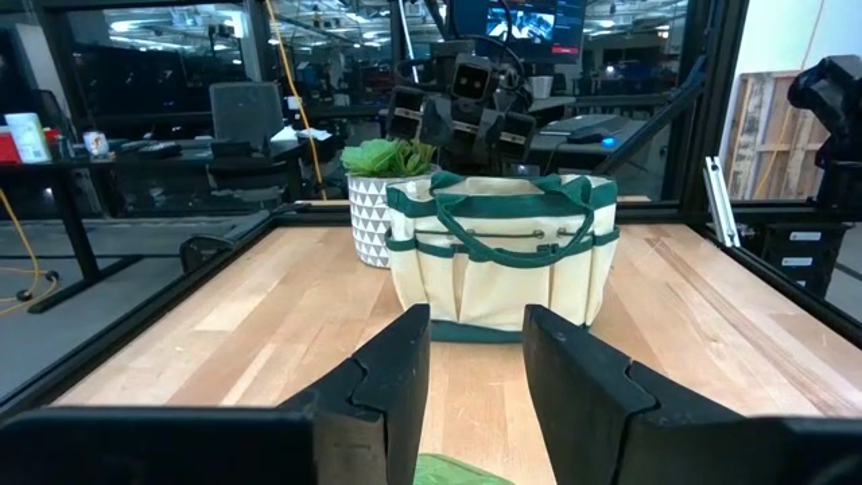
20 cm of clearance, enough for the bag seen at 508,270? yes
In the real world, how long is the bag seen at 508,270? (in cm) ~20.5 cm
